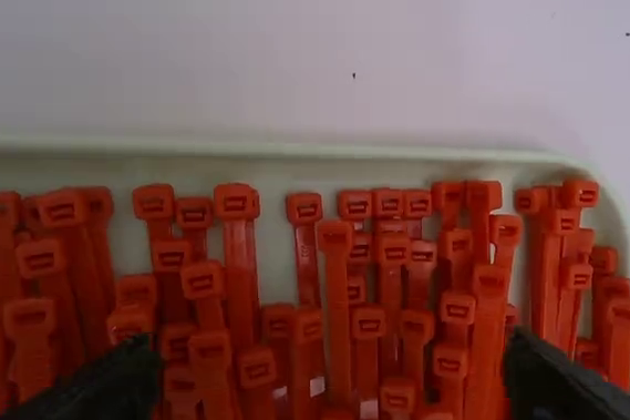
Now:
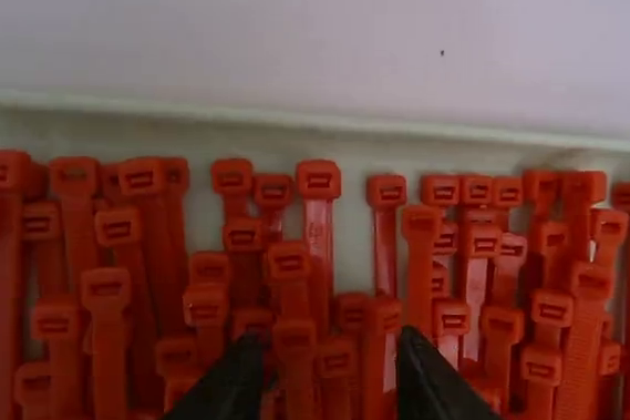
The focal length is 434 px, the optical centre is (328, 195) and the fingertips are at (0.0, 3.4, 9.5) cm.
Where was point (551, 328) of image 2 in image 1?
[460, 326]
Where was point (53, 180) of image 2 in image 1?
out of view
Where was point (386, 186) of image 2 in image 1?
[303, 204]
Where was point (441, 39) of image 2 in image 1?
[353, 62]
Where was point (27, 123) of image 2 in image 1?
out of view
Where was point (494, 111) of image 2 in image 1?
[406, 128]
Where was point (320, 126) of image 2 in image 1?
[233, 153]
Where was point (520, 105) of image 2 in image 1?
[430, 122]
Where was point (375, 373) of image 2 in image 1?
[301, 378]
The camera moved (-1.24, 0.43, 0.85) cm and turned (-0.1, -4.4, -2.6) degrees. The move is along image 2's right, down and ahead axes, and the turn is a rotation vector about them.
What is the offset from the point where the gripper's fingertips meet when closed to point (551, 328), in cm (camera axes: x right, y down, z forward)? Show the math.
Same point in image 1: (460, 326)
Lens distortion: small
With the camera's turn undone = (460, 326) rotated by (0.1, 4.4, 2.6) degrees = (491, 335)
Parallax in x = 491 - 551 = -60 px
Pixels from centre = 491 - 328 = 163 px
Depth = (focal length × move right - pixels from centre × move ahead) / parallax = (434 × (-1.24) - 163 × 0.85) / (-60) = (-538.16 - 138.55) / (-60) = -676.71 / (-60) = 11.3 cm
Right of the camera = (x - centre x) × depth / focal length = (551 - 328) × 11.3 / 434 = 5.8 cm
Down from the camera = (y - centre y) × depth / focal length = (328 - 195) × 11.3 / 434 = 3.5 cm
Offset = (right, down, depth) - fingertips = (5.8, 3.5, 11.3) - (0.0, 3.4, 9.5) = (5.8, 0.1, 1.8) cm
Between the fingers? no
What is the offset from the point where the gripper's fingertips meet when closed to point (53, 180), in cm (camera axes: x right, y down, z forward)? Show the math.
Same point in image 1: out of view, so can't triangulate
Estimated depth ≈ 9.3 cm
Right of the camera = (x - centre x) × depth / focal length = (53 - 328) × 9.3 / 434 = -5.9 cm
Down from the camera = (y - centre y) × depth / focal length = (180 - 195) × 9.3 / 434 = -0.3 cm
Offset = (right, down, depth) - fingertips = (-5.9, -0.3, 9.3) - (0.0, 3.4, 9.5) = (-5.9, -3.7, -0.2) cm
Between the fingers? no
